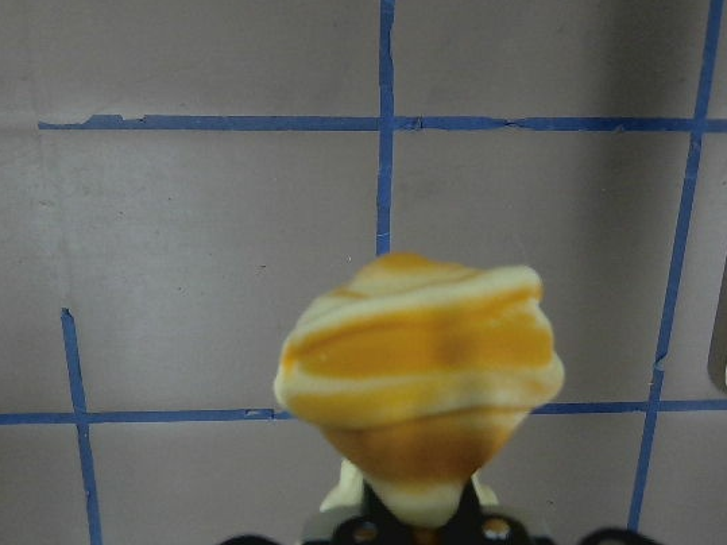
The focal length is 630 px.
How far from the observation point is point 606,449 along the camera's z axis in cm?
55.9

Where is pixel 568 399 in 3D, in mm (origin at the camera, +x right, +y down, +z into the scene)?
(176, 109, 542)

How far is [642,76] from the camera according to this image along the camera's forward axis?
0.46 metres

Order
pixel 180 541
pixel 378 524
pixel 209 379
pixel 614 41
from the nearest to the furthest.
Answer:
pixel 378 524 → pixel 614 41 → pixel 209 379 → pixel 180 541

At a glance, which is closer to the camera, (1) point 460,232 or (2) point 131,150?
(2) point 131,150

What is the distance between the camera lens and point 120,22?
43.0 centimetres

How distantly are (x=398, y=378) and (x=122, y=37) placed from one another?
40.0 centimetres

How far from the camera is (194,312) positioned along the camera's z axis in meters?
0.50

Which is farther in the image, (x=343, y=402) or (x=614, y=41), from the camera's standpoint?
(x=614, y=41)

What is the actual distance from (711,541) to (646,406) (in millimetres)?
169

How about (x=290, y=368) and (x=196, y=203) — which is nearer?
(x=290, y=368)

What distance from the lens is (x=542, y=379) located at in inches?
5.09

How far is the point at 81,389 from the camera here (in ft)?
1.69

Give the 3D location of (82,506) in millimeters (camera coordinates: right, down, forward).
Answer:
(-243, 203, 549)

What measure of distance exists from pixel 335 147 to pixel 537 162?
0.508ft

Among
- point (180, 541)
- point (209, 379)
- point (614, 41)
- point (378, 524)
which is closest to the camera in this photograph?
point (378, 524)

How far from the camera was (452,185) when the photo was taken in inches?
18.86

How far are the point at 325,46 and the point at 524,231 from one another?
206mm

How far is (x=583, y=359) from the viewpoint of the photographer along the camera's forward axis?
53.0 centimetres

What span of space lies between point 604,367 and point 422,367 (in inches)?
17.98

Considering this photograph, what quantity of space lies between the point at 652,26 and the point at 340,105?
234 mm

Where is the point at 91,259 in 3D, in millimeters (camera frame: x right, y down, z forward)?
(-208, -10, 480)

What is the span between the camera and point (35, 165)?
45.6 centimetres
